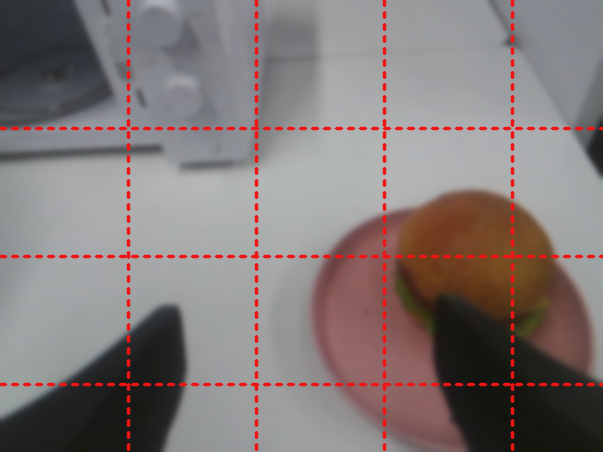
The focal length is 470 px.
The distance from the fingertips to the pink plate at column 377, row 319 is 0.284 meters.
